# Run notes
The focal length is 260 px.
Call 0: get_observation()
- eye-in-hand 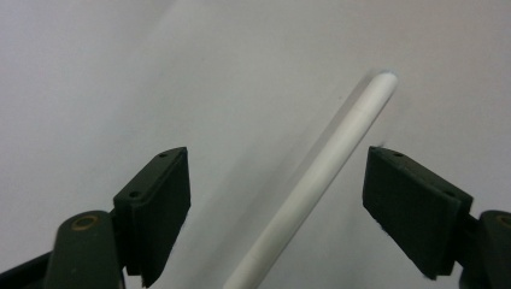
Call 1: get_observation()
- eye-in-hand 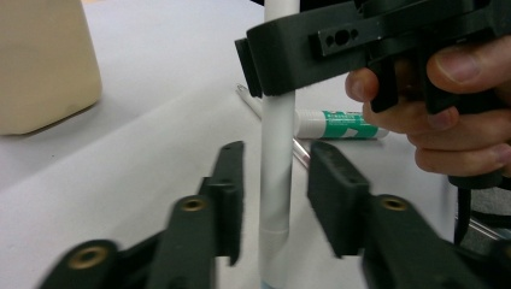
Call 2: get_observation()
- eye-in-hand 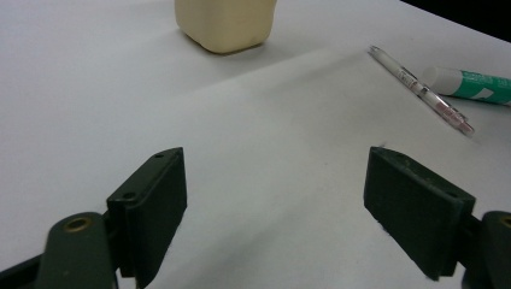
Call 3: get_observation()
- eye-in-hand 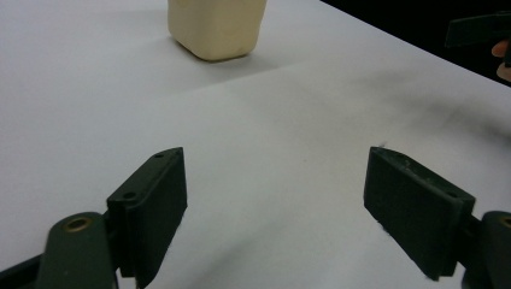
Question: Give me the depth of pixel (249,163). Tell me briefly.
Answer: The camera is separated from pixel (249,163) by 18.7 centimetres.

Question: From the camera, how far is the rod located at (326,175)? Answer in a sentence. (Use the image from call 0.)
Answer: By my estimate, the rod located at (326,175) is 14.1 centimetres from the camera.

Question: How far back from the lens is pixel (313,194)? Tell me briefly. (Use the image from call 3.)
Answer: Pixel (313,194) lies at roughly 18.0 centimetres from the camera.

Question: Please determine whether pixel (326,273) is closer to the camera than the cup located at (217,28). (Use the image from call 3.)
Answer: yes

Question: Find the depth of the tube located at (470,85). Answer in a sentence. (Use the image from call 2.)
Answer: By my estimate, the tube located at (470,85) is 25.3 centimetres from the camera.

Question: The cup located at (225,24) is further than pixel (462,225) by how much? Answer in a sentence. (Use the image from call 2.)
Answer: How much farther the cup located at (225,24) is than pixel (462,225) from the camera: 16.8 centimetres.

